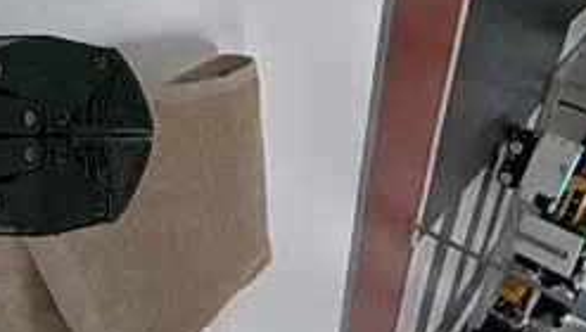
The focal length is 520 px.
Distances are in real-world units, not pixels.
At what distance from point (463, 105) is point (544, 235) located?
433.2cm

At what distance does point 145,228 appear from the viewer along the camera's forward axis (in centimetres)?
30.0

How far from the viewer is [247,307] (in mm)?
538

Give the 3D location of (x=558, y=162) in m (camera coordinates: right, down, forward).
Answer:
(1.053, -0.013, 1.973)

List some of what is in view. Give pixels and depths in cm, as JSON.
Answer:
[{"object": "brown towel", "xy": [198, 164], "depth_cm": 31.3}]

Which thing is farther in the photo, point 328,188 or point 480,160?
point 480,160

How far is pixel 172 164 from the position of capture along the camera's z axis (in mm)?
298

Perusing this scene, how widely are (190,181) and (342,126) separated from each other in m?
0.258

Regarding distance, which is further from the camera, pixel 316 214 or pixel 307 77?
pixel 316 214

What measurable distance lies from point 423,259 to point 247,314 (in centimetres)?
405.4

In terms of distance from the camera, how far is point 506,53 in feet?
13.416

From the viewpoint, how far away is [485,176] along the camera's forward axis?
5.157 metres

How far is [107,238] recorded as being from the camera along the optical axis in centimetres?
28.2

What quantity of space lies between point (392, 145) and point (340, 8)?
8.058 feet

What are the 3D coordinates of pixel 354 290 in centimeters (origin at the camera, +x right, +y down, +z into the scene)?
(39.2, 77.8, 325.8)

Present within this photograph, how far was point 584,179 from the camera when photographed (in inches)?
330.22

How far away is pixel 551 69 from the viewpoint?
19.720 feet
